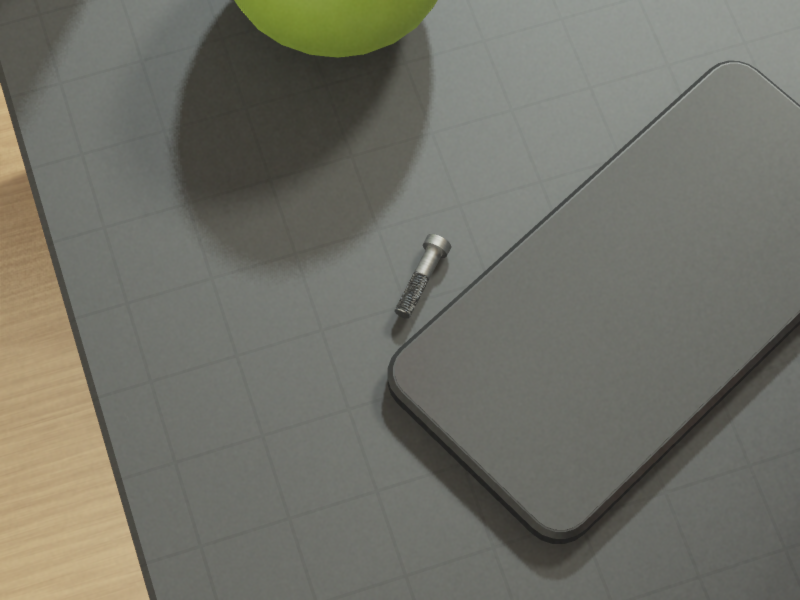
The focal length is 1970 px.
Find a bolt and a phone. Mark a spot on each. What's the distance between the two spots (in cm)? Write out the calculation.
Bolt: pixel (422, 273), depth ≈ 56.0 cm
Phone: pixel (621, 310), depth ≈ 55.4 cm
Gap in the image plane ≈ 5.7 cm
Depth gap = 56.0 − 55.4 = 0.6 cm
Total distance = √(gap in the image plane² + depth gap²) = √(5.7² + 0.6²) = 5.7 cm
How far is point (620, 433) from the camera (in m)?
0.54
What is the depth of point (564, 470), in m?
0.54
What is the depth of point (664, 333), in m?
0.55
